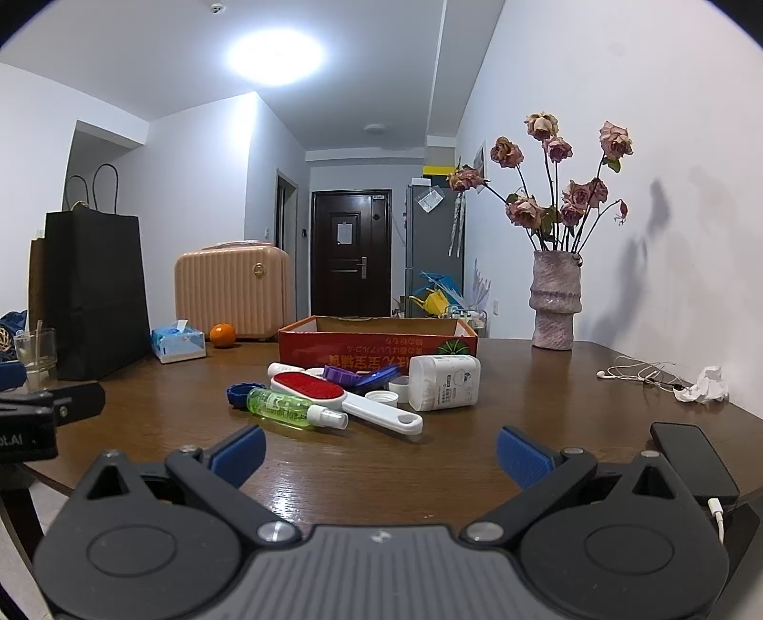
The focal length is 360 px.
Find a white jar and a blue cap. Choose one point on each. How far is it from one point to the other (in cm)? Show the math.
White jar: pixel (446, 383), depth ≈ 42.5 cm
Blue cap: pixel (239, 392), depth ≈ 43.9 cm
Gap in the image plane ≈ 26.8 cm
Depth gap = 43.9 - 42.5 = 1.4 cm
Distance = sqrt(gap in the image plane^2 + depth gap^2) = sqrt(26.8^2 + 1.4^2) = 26.8 cm
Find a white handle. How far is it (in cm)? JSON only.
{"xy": [344, 398], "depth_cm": 41.2}
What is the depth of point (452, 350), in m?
0.558
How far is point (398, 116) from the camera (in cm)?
346.3
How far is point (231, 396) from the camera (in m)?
0.417
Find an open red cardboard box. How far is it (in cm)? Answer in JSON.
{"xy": [377, 345], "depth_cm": 56.6}
